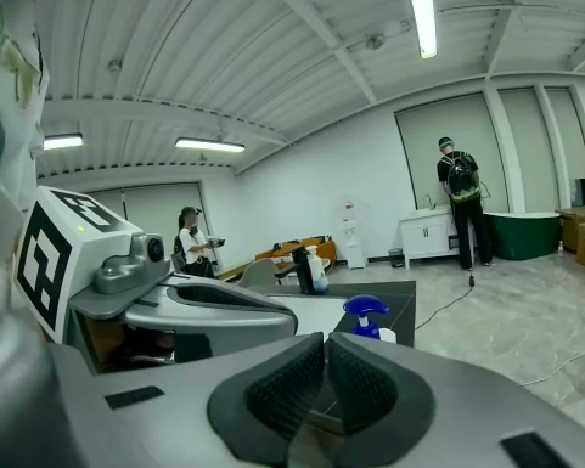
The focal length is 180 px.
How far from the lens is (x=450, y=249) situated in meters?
2.033

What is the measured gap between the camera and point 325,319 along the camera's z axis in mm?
498

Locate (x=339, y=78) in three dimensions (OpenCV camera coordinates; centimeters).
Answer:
(61.1, -233.9, 222.0)

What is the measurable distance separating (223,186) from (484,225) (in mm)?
5537

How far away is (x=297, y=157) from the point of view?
3917mm

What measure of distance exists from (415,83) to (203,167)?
4920 mm

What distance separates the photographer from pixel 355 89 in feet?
8.162

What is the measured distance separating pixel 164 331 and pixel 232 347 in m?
0.041

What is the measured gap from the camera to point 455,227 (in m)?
1.950

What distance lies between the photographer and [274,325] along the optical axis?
0.371ft

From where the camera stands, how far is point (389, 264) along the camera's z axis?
2.901 metres

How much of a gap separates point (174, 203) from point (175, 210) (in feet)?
0.579

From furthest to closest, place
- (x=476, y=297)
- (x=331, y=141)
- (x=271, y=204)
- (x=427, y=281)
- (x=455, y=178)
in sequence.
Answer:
(x=271, y=204), (x=331, y=141), (x=427, y=281), (x=455, y=178), (x=476, y=297)

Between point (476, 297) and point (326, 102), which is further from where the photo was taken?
point (326, 102)

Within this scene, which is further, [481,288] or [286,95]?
[286,95]

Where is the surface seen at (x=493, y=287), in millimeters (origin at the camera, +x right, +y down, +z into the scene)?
(2052, 553, 1176)

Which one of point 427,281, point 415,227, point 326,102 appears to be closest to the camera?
point 427,281

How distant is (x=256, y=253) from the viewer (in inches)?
207.75

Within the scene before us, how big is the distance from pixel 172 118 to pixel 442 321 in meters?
3.945

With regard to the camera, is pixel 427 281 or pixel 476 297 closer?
pixel 476 297

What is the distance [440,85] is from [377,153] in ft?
5.754

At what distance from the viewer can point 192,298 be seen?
0.146 meters

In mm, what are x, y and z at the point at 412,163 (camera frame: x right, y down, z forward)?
(2067, -1279, 2686)
